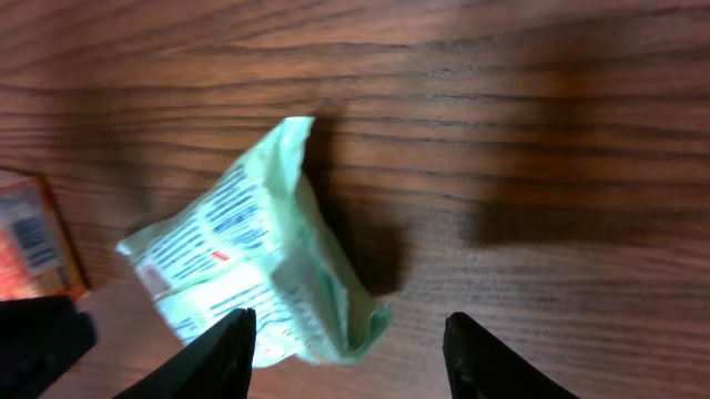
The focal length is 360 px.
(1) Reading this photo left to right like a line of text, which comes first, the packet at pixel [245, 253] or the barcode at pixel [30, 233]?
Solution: the barcode
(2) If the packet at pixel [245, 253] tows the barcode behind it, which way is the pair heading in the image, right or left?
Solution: right
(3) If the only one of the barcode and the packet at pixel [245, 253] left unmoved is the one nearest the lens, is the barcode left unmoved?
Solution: no
